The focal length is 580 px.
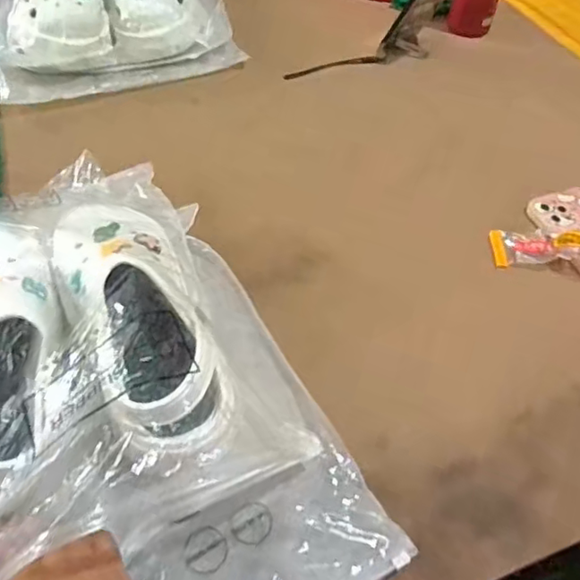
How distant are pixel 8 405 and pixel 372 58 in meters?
0.622

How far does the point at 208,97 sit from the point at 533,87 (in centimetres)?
41.1

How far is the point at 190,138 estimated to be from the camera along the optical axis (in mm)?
668

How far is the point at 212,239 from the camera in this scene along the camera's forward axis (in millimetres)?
573

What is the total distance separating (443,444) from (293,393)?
4.99 inches

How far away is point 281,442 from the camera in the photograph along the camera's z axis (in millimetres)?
446

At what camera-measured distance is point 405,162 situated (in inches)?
26.86

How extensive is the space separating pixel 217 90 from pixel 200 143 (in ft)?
0.318

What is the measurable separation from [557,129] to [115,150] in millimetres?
515

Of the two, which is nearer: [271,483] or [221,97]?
[271,483]

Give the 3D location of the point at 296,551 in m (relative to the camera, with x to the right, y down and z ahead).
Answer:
(0.004, 0.180, 0.431)

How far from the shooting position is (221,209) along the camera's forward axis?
597 millimetres

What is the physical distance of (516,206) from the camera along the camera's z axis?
24.62 inches

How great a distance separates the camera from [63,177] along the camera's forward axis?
595 millimetres

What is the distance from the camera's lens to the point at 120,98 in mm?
698

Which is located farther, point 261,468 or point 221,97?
point 221,97

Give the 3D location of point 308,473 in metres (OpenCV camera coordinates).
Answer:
(0.013, 0.136, 0.459)

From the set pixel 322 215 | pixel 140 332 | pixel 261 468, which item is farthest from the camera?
pixel 322 215

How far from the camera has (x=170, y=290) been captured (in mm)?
435

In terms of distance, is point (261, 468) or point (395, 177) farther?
point (395, 177)

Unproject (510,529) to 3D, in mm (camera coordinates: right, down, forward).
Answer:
(164, 176, 468)

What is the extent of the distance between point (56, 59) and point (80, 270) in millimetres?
372

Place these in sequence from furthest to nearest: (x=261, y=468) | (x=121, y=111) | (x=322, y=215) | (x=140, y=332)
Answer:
(x=121, y=111) → (x=322, y=215) → (x=261, y=468) → (x=140, y=332)
